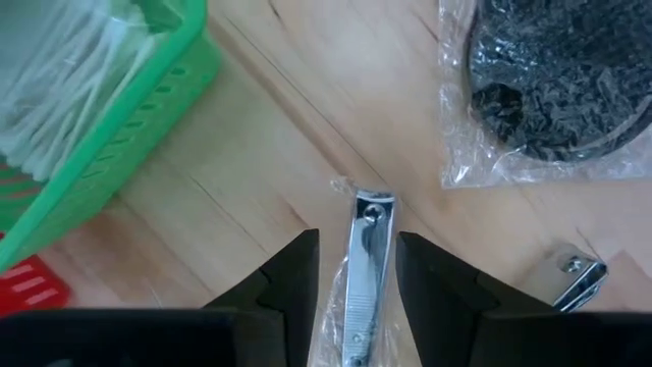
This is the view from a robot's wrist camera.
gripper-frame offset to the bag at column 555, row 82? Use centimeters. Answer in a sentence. It needs 7.2 cm right, 4.9 cm up and 2.8 cm forward.
